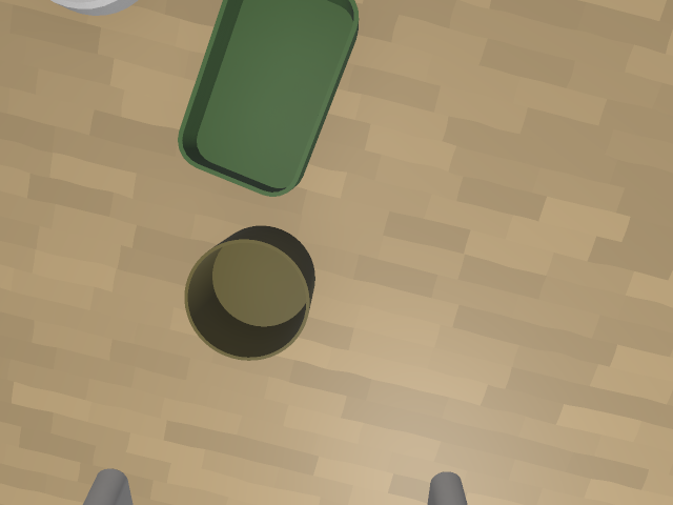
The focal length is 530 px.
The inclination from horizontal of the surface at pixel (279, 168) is 0 degrees.
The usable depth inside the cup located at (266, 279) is 6 centimeters.
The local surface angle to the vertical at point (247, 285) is 90 degrees.
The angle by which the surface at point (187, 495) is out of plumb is 90 degrees.
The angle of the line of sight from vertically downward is 11 degrees.
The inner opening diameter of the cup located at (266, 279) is 7 centimeters.
